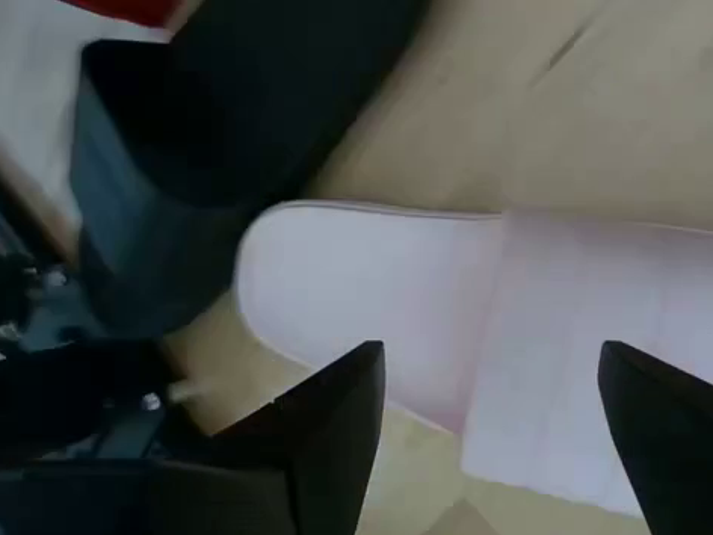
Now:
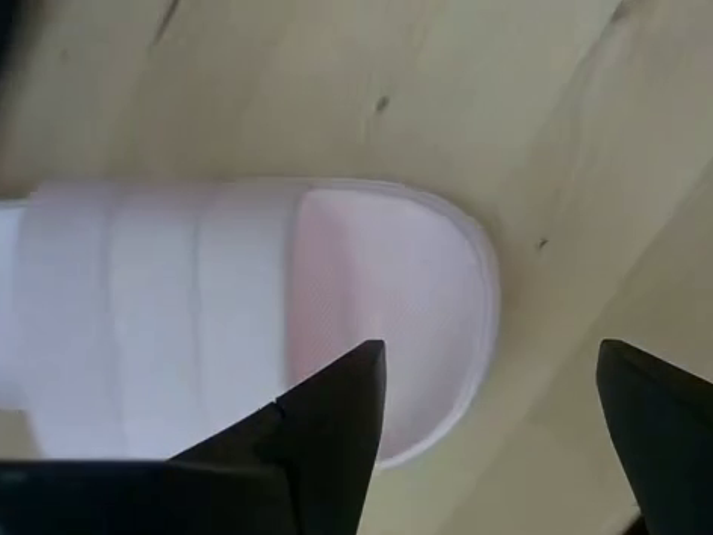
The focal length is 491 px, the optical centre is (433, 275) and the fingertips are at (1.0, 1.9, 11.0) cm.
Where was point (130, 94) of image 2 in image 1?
[505, 122]
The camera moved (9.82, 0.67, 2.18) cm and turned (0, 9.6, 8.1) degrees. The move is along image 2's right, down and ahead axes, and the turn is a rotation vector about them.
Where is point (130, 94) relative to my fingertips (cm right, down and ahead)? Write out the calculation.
In image 1: (505, 122)
Lens distortion: small
Corrected for the turn = (505, 122) rotated by (0, -9.6, -8.1) degrees = (400, 120)
Disparity in x = 400 - 130 = 270 px
Pixels from centre = 400 - 433 = -33 px
Depth = (focal length * move right - pixels from centre * move ahead) / disparity = (491 * 9.82 - (-33) * 2.18) / 270 = (4821.62 - (-71.94)) / 270 = 4893.56 / 270 = 18.1 cm
Right of the camera ~ -11.3 cm
Down from the camera ~ -6.8 cm
From the fingertips = (right, down, depth) - fingertips = (-11.3, -6.8, 18.1) - (1.0, 1.9, 11.0) = (-12.3, -8.7, 7.1) cm
Between the fingers? no
